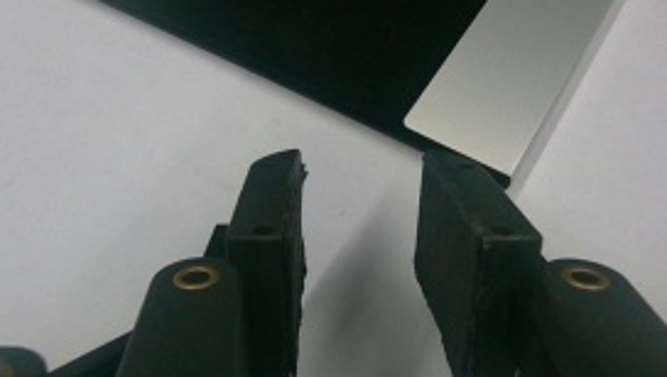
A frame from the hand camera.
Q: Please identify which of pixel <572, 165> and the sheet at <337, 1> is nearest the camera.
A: pixel <572, 165>
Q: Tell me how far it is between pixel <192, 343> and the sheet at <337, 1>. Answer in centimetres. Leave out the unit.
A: 12.7
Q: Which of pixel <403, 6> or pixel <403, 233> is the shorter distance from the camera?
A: pixel <403, 233>
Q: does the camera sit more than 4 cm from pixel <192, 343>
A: yep
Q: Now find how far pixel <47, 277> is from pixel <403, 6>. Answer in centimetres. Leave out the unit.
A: 12.0
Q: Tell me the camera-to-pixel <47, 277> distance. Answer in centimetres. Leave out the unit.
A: 12.2
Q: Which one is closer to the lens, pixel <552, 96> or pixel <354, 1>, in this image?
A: pixel <552, 96>
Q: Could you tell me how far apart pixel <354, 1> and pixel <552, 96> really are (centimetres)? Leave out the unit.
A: 6.4
